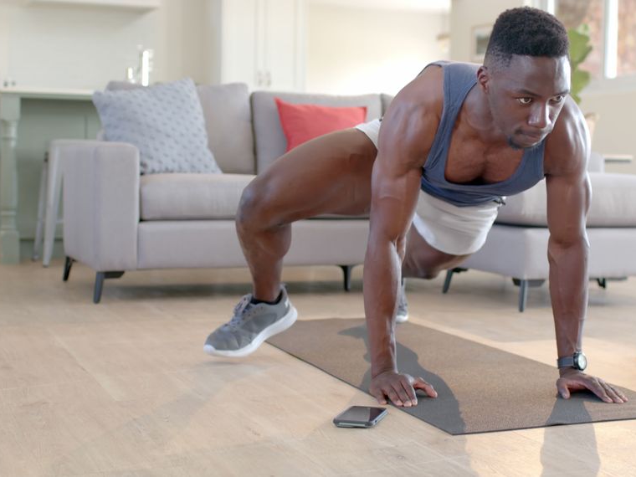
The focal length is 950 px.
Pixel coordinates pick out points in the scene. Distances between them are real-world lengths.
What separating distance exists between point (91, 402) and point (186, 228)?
5.38 ft

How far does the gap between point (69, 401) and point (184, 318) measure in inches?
46.8

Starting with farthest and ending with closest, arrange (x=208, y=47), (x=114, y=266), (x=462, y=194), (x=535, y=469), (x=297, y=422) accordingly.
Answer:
1. (x=208, y=47)
2. (x=114, y=266)
3. (x=462, y=194)
4. (x=297, y=422)
5. (x=535, y=469)

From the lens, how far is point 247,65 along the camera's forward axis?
7.88 metres

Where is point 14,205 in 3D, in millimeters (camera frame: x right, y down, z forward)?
(-1558, -170, 4977)

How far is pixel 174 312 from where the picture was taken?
329 centimetres

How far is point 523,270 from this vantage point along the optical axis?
334cm

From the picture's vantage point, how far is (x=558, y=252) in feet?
6.55

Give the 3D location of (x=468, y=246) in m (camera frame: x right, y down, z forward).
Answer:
(0.41, 0.02, 2.56)

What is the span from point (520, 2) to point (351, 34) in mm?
5292

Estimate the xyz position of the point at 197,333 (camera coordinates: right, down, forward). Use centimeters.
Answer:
(-36, 28, 286)

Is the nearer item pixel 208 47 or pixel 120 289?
pixel 120 289

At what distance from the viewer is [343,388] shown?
2.13 meters

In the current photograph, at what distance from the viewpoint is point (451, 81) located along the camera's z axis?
1941 millimetres

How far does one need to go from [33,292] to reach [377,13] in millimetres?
9444

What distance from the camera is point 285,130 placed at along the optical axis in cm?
423

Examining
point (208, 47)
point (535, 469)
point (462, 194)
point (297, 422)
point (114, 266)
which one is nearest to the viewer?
point (535, 469)

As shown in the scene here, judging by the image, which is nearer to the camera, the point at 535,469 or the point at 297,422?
the point at 535,469

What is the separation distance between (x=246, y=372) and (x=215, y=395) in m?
0.25

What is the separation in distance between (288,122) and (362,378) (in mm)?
2209

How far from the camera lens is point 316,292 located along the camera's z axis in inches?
155

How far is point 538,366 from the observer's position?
2.35 m

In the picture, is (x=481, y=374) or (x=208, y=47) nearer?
(x=481, y=374)
